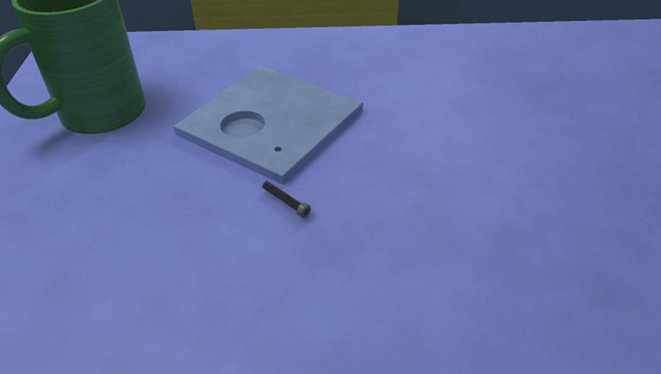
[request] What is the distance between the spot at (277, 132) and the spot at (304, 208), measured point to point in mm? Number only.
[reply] 82
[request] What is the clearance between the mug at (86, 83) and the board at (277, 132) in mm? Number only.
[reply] 40
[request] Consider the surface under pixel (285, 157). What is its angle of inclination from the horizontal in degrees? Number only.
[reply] 0
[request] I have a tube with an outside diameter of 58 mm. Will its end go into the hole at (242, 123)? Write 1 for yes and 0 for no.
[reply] 0
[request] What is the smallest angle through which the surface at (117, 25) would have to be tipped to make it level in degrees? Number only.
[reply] 90
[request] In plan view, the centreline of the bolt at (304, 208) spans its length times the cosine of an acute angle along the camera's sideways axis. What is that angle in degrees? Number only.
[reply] 43
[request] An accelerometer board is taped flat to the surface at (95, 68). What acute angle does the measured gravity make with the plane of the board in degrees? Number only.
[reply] 0
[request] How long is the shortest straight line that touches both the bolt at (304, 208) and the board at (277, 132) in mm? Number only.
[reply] 7
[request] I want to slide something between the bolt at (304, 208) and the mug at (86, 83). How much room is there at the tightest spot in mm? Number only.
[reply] 133
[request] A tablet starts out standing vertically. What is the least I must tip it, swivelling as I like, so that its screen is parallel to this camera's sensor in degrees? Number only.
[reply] 43
